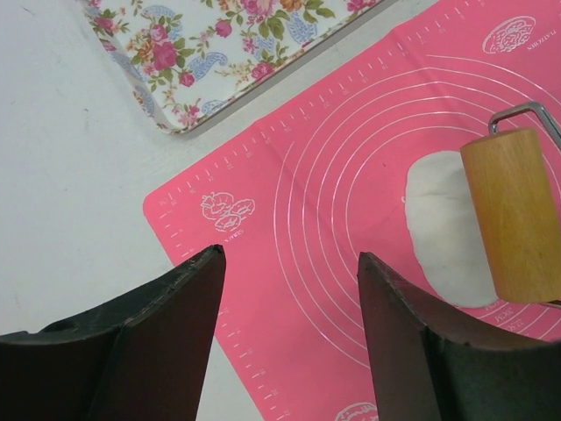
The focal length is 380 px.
- camera to the roller at <514, 215> distance pls
A: 5.1 centimeters
B: 9.8 centimeters
C: 36.5 centimeters
D: 18.9 centimeters
- D
- please estimate depth for the spot at <170, 181>
A: 58.3 centimeters
B: 33.5 centimeters
- B
- I want to know how far the spot at <359, 49> is from the camera.
A: 31.7 centimeters
B: 3.2 centimeters
C: 14.7 centimeters
D: 6.8 centimeters
- A
- depth of the spot at <7, 21>
A: 20.2 centimeters
B: 37.3 centimeters
- B
- Which is at less depth: the spot at <34, 124> or the spot at <415, 239>?
A: the spot at <415, 239>
B: the spot at <34, 124>
- A
- How far does the spot at <84, 181> lie from the point of view of this shot?
A: 34.9 centimeters
B: 56.2 centimeters
- A
- Say the depth of the spot at <46, 17>.
A: 36.6 centimeters
B: 22.9 centimeters
- A
